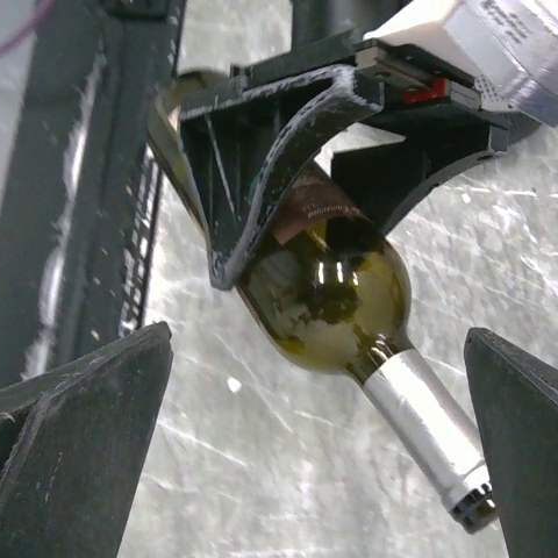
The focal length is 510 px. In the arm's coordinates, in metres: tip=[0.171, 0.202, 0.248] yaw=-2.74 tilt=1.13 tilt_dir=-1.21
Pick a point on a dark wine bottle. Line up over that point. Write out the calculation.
Dark wine bottle: pixel (323, 287)
Going straight down, the gripper lands at: (308, 362)
Gap right in the picture ≈ 0.006 m
Gap up in the picture ≈ 0.030 m
Picture right, in the arm's axes = (cos(yaw), sin(yaw)) = (cos(-2.74), sin(-2.74)) = (-0.920, -0.391)
Picture up, in the arm's axes = (-sin(yaw), cos(yaw)) = (0.391, -0.920)
Move = gap right × picture right + gap up × picture up = 0.006 × (-0.920, -0.391) + 0.030 × (0.391, -0.920) = (0.006, -0.030) m
Target = tip + move = (0.171, 0.202) + (0.006, -0.030) = (0.177, 0.172) m
Length of the move = √(0.006² + (-0.030)²) = 0.031 m
Lined up already (within 0.02 m)? 0.031 ≥ 0.02, so no
